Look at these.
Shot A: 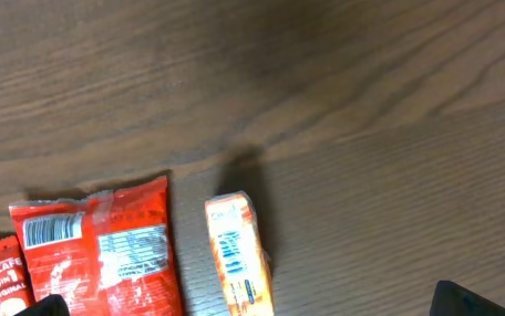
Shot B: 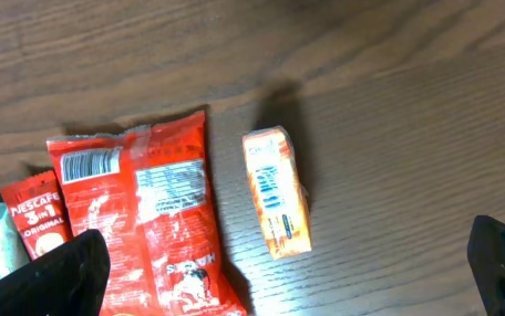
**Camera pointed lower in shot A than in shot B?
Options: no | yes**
no

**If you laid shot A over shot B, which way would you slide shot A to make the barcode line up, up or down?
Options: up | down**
up

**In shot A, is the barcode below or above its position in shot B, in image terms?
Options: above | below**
below

